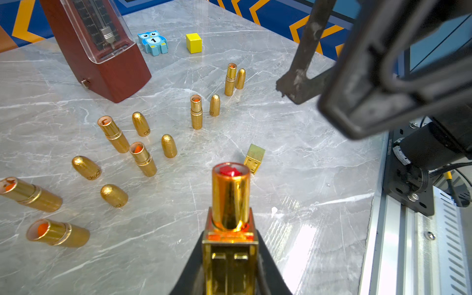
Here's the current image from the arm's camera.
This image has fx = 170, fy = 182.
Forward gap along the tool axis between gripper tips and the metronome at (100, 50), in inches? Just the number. 8.6
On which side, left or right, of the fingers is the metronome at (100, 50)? left
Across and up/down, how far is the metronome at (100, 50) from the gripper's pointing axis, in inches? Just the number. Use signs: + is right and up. -7.7, 3.7
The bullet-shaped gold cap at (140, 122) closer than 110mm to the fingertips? no
